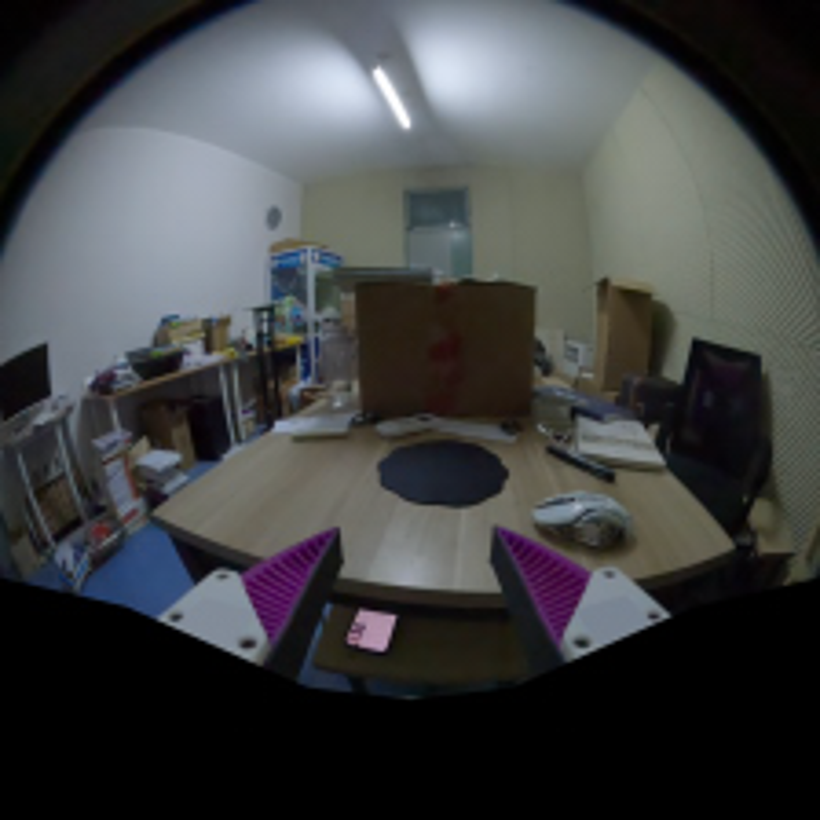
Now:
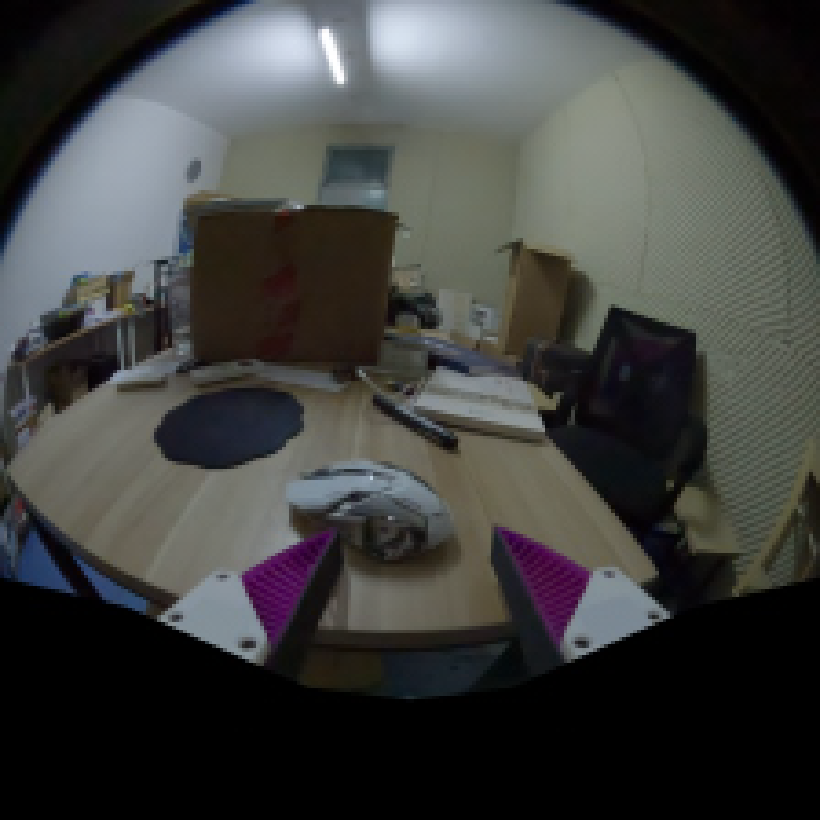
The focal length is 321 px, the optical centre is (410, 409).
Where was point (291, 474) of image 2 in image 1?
[523, 505]
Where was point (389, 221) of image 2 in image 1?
[531, 292]
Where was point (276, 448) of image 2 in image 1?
[499, 488]
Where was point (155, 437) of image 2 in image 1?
[383, 484]
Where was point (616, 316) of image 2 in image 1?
[698, 348]
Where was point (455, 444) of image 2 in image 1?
[614, 478]
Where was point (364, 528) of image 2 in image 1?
[595, 530]
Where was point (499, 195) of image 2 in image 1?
[574, 228]
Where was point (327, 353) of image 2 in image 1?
[487, 407]
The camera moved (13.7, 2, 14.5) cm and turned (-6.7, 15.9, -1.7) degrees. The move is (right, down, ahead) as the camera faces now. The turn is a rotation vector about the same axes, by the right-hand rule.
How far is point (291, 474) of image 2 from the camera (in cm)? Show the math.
In image 1: (523, 505)
Lens distortion: too large to triangulate
Depth by eye ≈ 27.5 cm
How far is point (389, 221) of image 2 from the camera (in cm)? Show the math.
In image 1: (531, 292)
Lens distortion: too large to triangulate
Depth by eye ≈ 53.6 cm
